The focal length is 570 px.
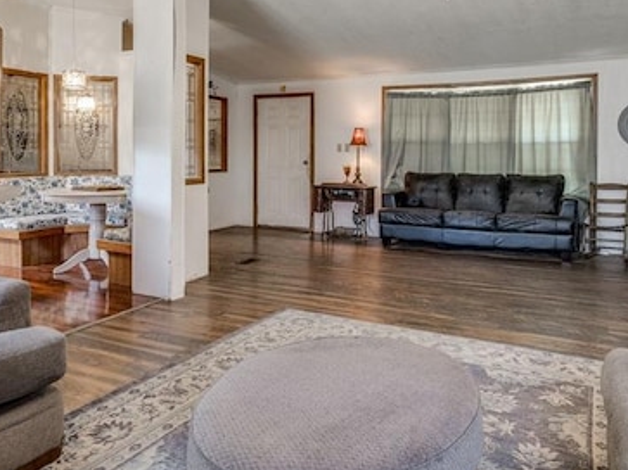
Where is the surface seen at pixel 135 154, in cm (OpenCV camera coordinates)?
(-141, -64, 438)

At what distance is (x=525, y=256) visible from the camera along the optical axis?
655 cm

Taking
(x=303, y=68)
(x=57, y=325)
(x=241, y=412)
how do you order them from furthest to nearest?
(x=303, y=68) > (x=57, y=325) > (x=241, y=412)

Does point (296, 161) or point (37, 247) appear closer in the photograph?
point (37, 247)

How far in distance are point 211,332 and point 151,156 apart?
5.11 ft

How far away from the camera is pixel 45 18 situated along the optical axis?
6.07 m

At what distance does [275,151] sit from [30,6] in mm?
3919

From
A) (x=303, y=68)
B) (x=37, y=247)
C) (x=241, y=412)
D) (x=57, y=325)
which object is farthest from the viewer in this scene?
(x=303, y=68)

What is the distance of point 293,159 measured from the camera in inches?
336

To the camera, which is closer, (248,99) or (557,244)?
(557,244)

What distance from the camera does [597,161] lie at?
682 cm

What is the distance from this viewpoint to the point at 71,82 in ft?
19.3

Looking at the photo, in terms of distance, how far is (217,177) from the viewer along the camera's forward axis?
8.49m

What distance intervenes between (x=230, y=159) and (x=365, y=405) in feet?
24.5

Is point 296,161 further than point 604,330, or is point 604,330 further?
point 296,161

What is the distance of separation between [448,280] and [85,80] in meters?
4.44

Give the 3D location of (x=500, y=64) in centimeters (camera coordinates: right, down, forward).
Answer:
(229, -211, 700)

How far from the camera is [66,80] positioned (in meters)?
5.91

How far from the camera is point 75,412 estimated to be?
2481mm

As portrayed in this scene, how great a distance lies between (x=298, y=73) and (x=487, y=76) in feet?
8.25

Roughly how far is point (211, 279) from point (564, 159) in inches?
179

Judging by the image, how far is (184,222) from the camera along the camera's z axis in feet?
15.0

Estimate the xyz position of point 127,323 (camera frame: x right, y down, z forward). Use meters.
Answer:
(-1.23, 0.58, 3.73)
